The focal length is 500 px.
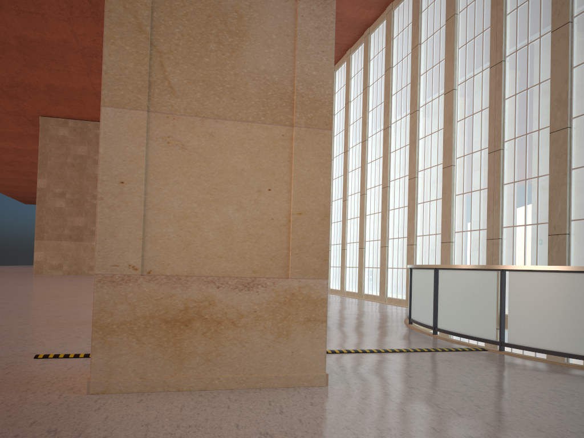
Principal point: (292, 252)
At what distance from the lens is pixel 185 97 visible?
652cm

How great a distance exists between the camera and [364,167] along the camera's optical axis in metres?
32.7

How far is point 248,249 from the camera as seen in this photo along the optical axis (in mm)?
6694

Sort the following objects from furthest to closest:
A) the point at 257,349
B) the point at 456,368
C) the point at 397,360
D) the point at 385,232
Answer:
1. the point at 385,232
2. the point at 397,360
3. the point at 456,368
4. the point at 257,349

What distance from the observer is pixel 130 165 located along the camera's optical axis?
629cm

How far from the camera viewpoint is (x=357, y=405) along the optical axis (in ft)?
19.5

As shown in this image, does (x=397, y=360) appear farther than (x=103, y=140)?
Yes

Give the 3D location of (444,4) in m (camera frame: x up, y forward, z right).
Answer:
(11.93, 24.36, 7.36)

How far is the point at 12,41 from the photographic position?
36533 millimetres

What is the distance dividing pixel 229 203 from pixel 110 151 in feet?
5.25

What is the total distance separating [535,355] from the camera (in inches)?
697

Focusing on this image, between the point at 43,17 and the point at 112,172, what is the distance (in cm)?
3323

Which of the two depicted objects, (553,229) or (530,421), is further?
(553,229)

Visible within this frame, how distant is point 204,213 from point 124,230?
1.02m

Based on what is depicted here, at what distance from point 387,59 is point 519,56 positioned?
39.2 ft

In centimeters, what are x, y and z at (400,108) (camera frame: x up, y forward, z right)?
(808, 2843, 612)

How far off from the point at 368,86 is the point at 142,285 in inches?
1160

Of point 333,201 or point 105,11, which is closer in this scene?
point 105,11

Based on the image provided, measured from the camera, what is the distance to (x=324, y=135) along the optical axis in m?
6.97

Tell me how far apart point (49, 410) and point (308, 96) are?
4.99 m

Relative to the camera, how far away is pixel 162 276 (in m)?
6.37

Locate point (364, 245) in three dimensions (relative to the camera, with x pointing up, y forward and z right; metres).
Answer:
(0.42, 32.42, 4.63)

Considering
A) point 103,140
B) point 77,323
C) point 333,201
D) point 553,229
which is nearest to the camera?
point 103,140
